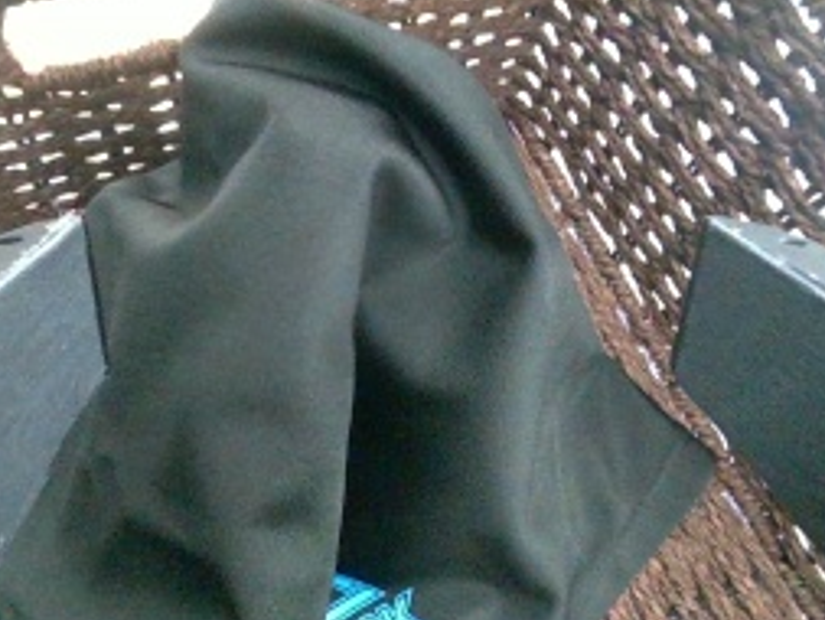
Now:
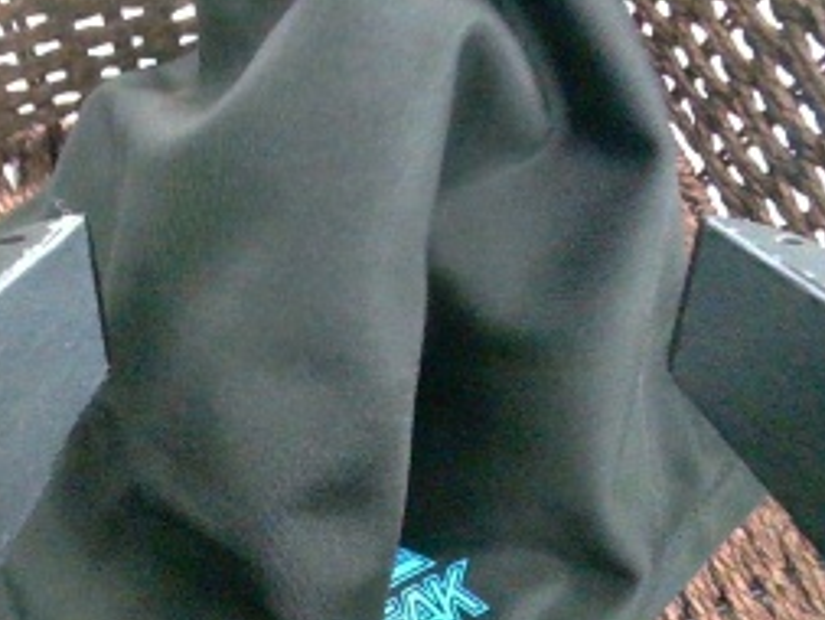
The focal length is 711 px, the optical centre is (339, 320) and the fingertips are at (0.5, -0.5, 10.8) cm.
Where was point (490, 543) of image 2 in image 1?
[429, 573]
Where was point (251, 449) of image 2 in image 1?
[220, 479]
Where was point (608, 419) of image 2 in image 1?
[520, 460]
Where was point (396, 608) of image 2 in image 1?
out of view
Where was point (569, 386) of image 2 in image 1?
[483, 432]
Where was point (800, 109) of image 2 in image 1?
[680, 202]
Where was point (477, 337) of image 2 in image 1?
[402, 393]
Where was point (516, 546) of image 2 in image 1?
[451, 575]
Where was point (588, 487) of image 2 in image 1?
[509, 520]
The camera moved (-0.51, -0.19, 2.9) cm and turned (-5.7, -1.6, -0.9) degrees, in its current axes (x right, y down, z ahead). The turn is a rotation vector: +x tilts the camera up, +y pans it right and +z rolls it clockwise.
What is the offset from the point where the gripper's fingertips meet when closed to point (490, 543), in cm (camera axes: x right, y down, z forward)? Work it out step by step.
In image 1: (429, 573)
Lens distortion: small
Corrected for the turn = (429, 573) rotated by (5.7, 1.6, 0.9) degrees = (443, 498)
Shift in x = 443 - 490 = -47 px
Pixels from centre = 443 - 339 = 104 px
Depth = (focal length * move right - pixels from centre * move ahead) / shift = (711 * (-0.51) - 104 * 2.9) / (-47) = (-362.61 - 301.6) / (-47) = -664.21 / (-47) = 14.1 cm
Right of the camera = (x - centre x) * depth / focal length = (490 - 339) * 14.1 / 711 = 3.0 cm
Down from the camera = (y - centre y) * depth / focal length = (543 - 320) * 14.1 / 711 = 4.4 cm
Offset = (right, down, depth) - fingertips = (3.0, 4.4, 14.1) - (0.5, -0.5, 10.8) = (2.5, 4.9, 3.3) cm
Between the fingers? no
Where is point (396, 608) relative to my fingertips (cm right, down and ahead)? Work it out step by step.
In image 1: out of view, so can't triangulate
Depth ~ 15.2 cm
Right of the camera = (x - centre x) * depth / focal length = (396 - 339) * 15.2 / 711 = 1.2 cm
Down from the camera = (y - centre y) * depth / focal length = (608 - 320) * 15.2 / 711 = 6.2 cm
Offset = (right, down, depth) - fingertips = (1.2, 6.2, 15.2) - (0.5, -0.5, 10.8) = (0.7, 6.7, 4.4) cm
Between the fingers? no
